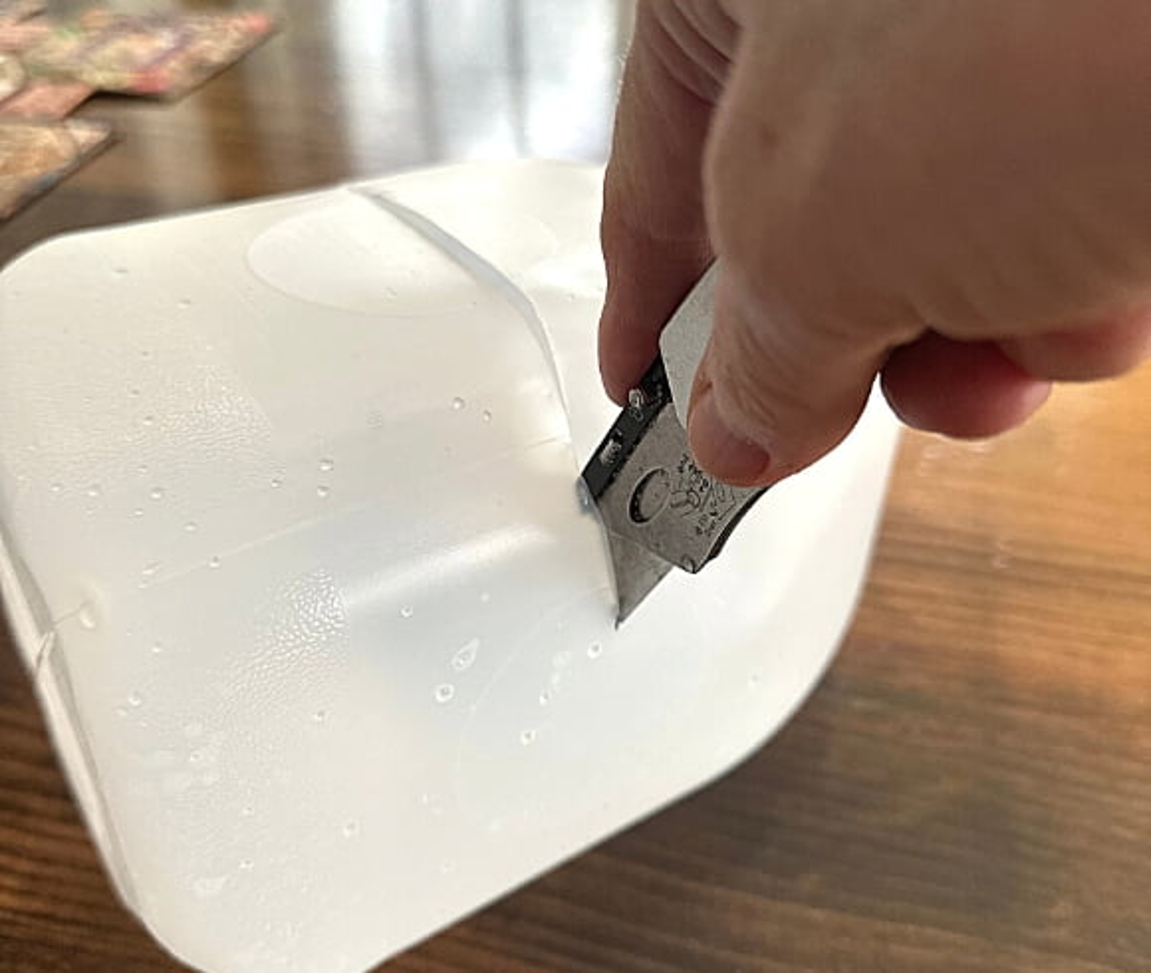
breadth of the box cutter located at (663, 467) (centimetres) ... 3.0
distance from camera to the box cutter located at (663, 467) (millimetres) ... 334
